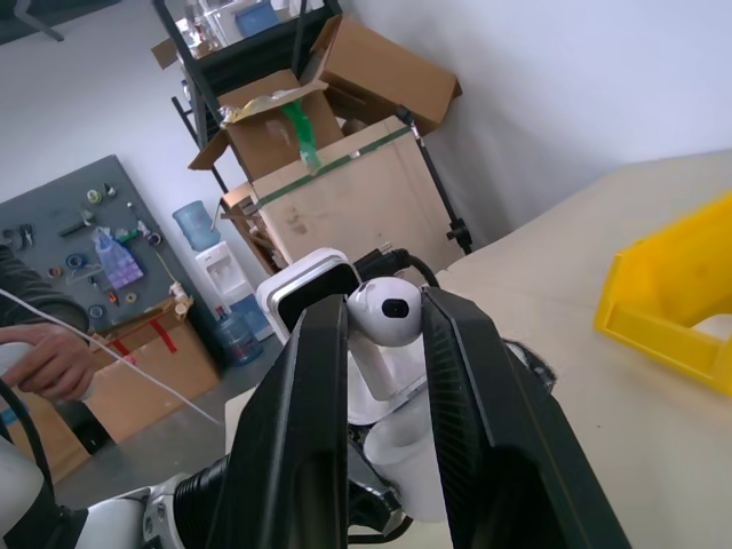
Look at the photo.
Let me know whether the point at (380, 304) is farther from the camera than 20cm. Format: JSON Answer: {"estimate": false}
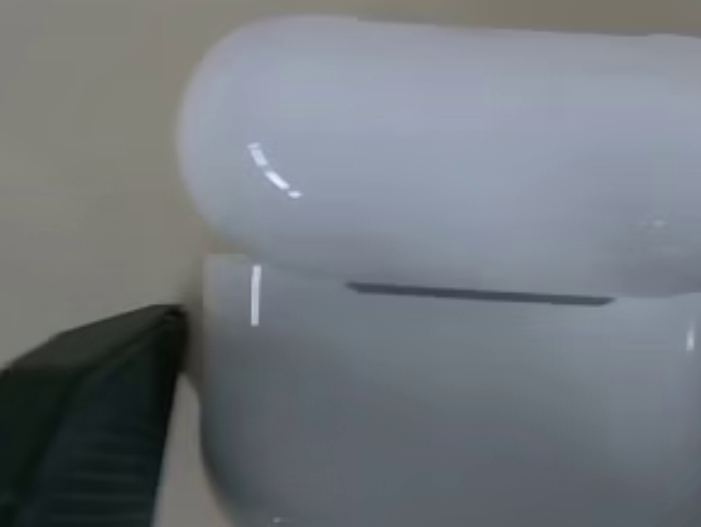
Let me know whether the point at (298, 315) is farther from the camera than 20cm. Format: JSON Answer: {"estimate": false}
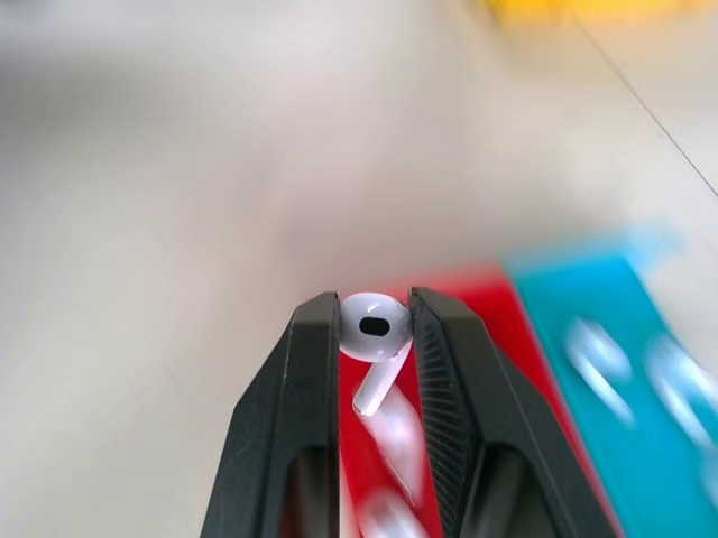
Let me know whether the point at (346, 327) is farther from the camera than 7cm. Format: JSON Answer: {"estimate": true}
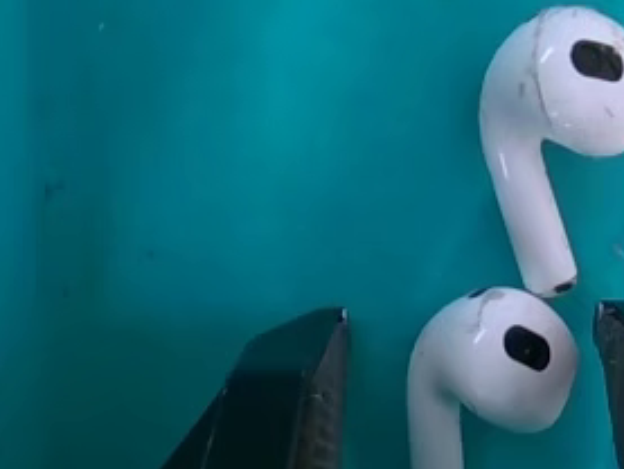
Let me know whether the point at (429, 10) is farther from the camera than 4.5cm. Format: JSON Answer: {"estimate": true}
